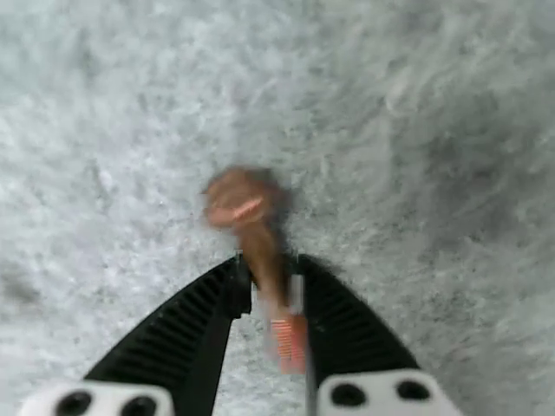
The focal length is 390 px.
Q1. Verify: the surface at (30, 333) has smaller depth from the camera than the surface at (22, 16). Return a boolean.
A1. false

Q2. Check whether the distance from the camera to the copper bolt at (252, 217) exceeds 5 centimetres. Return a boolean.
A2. true

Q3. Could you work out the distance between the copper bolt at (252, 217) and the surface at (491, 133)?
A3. Approximately 6.6 centimetres.

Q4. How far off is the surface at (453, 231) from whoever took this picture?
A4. Close to 11.4 centimetres.

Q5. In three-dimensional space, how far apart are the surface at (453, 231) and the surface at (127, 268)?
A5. It comes to 9.8 centimetres.

